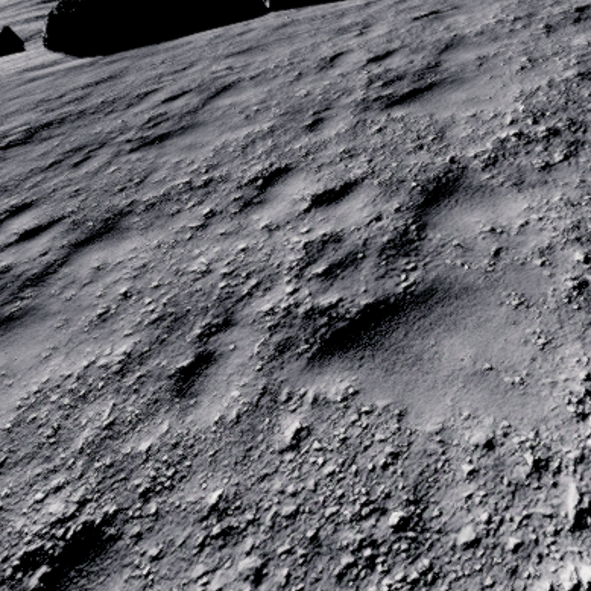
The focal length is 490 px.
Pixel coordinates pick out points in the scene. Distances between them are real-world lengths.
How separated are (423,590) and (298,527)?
72 centimetres

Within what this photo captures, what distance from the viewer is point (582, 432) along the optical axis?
2.55 meters

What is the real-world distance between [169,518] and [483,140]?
174 inches

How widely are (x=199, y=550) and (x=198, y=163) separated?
5.12m

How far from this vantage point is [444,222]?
4.15 metres

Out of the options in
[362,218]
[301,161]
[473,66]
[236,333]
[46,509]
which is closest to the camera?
[46,509]

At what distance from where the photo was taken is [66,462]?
3.70 m

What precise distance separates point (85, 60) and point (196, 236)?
13.9m

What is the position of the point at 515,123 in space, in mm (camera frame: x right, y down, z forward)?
(2424, -1890, 4933)

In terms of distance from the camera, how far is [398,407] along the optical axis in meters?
3.05

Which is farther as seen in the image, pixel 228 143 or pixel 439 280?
pixel 228 143

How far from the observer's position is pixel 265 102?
7760 millimetres

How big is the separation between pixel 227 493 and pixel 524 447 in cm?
173

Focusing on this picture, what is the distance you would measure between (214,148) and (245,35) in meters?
6.50

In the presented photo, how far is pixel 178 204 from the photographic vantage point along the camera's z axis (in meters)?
6.07

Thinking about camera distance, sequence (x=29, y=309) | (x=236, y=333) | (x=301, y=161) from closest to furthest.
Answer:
(x=236, y=333)
(x=29, y=309)
(x=301, y=161)

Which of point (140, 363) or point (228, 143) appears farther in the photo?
point (228, 143)

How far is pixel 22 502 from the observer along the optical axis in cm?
359

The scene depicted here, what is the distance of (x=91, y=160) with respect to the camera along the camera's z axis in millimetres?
8132

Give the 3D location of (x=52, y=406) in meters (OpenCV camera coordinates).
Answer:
(-1.87, 0.83, 4.17)

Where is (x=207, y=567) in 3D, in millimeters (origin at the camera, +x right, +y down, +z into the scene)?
(-443, 1416, 2823)

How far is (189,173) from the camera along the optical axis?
261 inches

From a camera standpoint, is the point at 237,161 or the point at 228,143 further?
the point at 228,143
